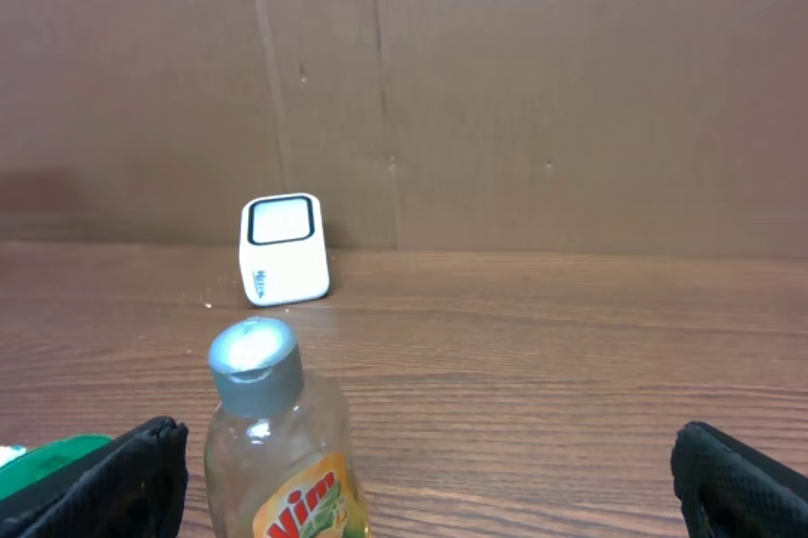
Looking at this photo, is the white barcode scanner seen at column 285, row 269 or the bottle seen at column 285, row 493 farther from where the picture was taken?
The white barcode scanner

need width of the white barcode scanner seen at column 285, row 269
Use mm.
Roughly 86 mm

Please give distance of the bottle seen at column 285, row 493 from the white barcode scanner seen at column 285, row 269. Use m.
Roughly 0.359 m

